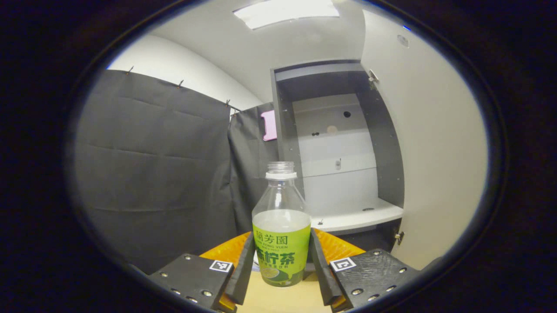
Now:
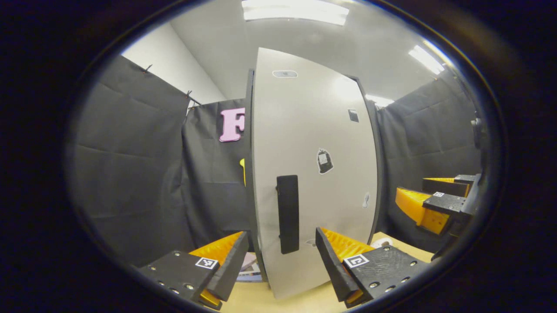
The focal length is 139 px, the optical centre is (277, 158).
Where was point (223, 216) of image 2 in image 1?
hidden
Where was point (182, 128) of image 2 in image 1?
[228, 133]
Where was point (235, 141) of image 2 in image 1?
[276, 139]
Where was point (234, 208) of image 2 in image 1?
hidden
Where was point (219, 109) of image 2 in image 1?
[258, 112]
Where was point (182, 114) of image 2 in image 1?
[226, 121]
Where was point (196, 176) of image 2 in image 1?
[244, 173]
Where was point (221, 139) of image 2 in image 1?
[264, 138]
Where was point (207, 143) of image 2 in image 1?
[252, 143]
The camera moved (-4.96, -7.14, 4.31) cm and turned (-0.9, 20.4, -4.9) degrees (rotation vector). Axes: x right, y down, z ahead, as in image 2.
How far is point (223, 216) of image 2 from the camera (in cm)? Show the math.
Match in image 1: hidden, so can't triangulate
Depth ~ 92.9 cm
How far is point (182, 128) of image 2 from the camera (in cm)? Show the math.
Match in image 1: (228, 133)
Lens distortion: too large to triangulate
Depth ~ 111.4 cm
